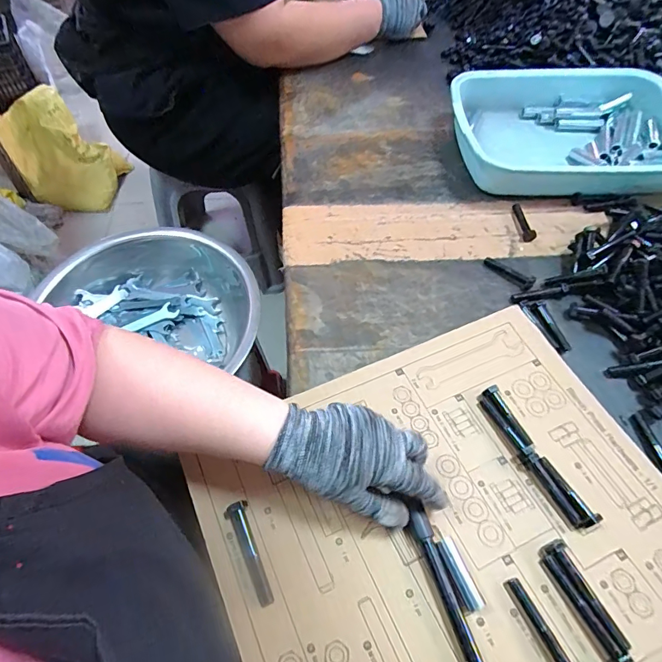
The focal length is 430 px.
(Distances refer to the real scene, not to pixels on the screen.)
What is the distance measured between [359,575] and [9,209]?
66.42 inches

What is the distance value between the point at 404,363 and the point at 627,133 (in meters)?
0.563

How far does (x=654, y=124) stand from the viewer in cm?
69.8

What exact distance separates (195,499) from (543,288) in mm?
439

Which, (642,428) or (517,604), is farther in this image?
(642,428)

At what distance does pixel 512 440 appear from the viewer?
402mm

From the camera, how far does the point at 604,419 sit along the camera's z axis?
0.429m

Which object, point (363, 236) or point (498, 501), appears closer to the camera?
point (498, 501)

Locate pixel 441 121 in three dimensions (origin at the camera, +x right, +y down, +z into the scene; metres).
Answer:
(0.175, -0.338, 0.728)

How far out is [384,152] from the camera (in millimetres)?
674

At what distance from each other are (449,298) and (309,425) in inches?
10.39

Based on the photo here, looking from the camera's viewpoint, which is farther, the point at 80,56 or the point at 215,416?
the point at 80,56

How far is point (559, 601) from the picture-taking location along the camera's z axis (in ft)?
1.113

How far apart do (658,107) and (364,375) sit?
647 millimetres

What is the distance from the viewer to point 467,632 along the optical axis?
31.8 centimetres

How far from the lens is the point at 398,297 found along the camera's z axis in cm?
51.6

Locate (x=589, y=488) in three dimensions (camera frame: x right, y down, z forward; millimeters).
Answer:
(219, 136, 391)

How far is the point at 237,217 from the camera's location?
172.2 centimetres

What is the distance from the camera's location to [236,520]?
34.4cm

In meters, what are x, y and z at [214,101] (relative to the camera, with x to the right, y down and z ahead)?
(-0.236, -0.455, 0.857)

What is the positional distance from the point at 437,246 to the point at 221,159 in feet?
1.874

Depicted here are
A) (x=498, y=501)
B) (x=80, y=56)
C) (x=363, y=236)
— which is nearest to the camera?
(x=498, y=501)

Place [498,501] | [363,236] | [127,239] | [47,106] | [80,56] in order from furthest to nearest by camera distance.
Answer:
1. [47,106]
2. [80,56]
3. [127,239]
4. [363,236]
5. [498,501]
